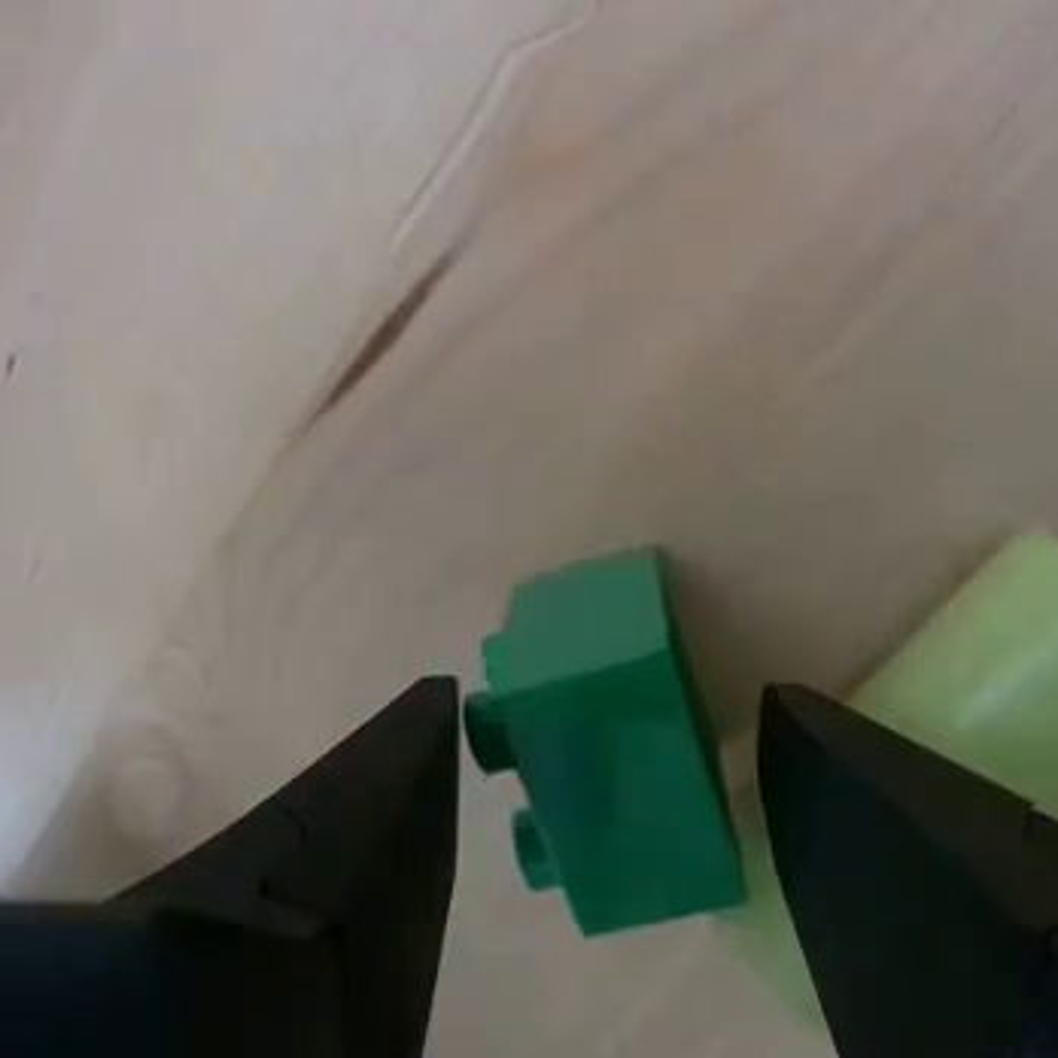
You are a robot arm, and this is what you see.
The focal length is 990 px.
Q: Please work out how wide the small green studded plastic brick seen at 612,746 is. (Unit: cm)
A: 2.0 centimetres.
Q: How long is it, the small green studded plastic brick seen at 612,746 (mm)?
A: 43 millimetres.
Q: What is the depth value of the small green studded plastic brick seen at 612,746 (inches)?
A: 4.1 inches.
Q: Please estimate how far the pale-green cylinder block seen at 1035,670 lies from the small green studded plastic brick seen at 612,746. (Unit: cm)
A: 4.8 centimetres.
